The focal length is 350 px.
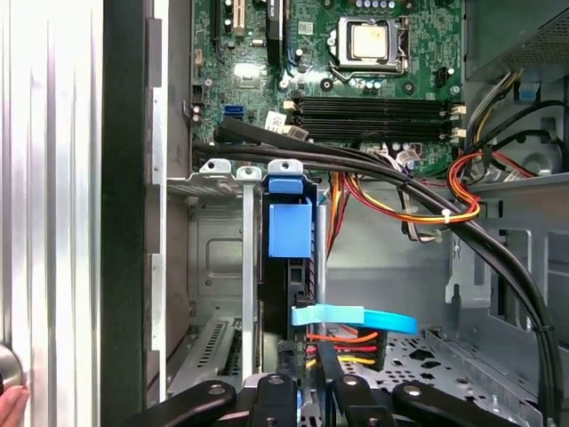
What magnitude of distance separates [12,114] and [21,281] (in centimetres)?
15.6

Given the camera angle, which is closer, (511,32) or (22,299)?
(511,32)

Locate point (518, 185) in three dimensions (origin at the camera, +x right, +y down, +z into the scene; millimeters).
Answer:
(164, -23, 244)

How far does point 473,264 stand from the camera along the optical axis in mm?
281

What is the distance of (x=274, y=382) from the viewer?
111 millimetres

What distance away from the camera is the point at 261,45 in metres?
0.316

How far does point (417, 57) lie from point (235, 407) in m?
0.330

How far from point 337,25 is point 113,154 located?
9.88 inches

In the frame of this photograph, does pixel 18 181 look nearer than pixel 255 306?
No

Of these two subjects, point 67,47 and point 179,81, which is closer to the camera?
point 179,81

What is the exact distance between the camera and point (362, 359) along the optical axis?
18.3 cm

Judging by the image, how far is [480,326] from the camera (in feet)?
0.974

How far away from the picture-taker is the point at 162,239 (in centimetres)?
16.4

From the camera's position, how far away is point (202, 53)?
31.3 cm

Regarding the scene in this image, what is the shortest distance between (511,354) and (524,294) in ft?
0.246

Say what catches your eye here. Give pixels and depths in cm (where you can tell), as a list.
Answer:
- disk (291, 229): 17.4 cm
- drive cage (218, 240): 32.7 cm
- blue flat cable (356, 317)

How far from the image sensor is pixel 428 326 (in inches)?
13.35

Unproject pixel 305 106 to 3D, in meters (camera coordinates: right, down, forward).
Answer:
(0.018, -0.099, 0.311)
